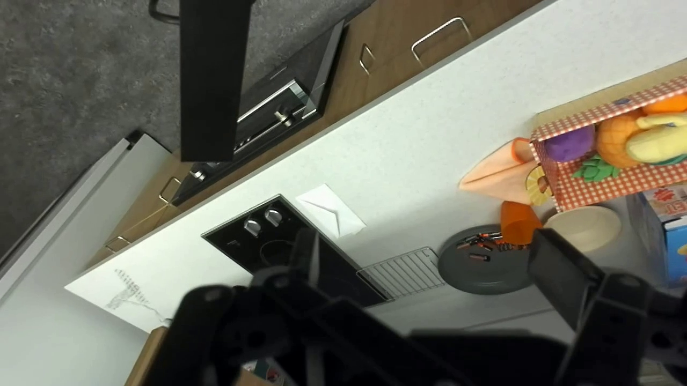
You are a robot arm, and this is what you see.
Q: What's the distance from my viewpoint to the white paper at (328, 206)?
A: 91.2 cm
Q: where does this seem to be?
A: a small kitchen or mock kitchen
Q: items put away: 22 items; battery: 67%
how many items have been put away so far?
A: 22 items have been put away.
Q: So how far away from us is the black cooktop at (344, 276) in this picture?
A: 106.2 cm
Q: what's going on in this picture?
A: a black gripper hangs over a pale kitchen counter with a cooktop, a wire rack, a dark plate, an orange cup and a checkered-lined box of plush-looking produce.
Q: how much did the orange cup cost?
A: i can't tell its price from a photo.
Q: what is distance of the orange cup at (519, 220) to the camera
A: 76.5 cm
